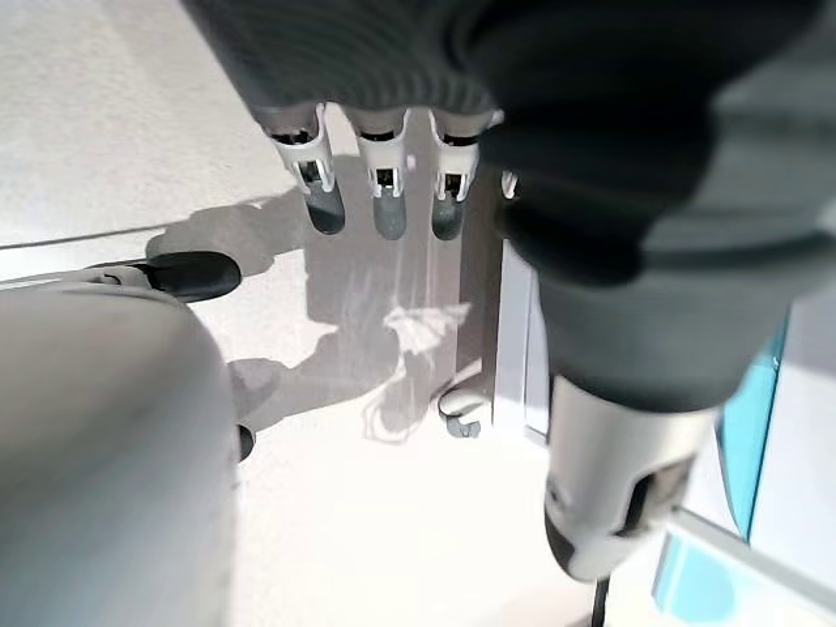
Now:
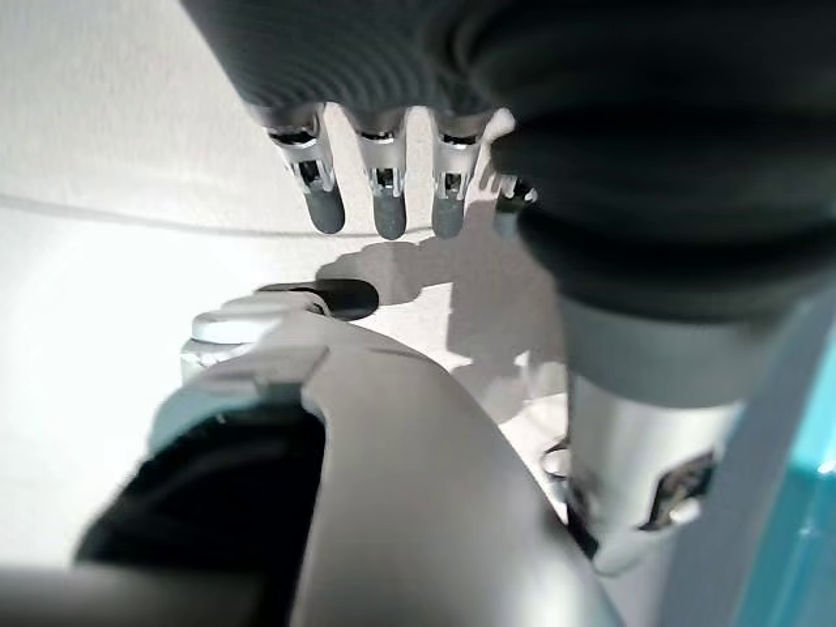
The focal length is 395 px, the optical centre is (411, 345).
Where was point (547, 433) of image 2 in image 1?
[424, 384]
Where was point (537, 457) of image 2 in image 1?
[418, 409]
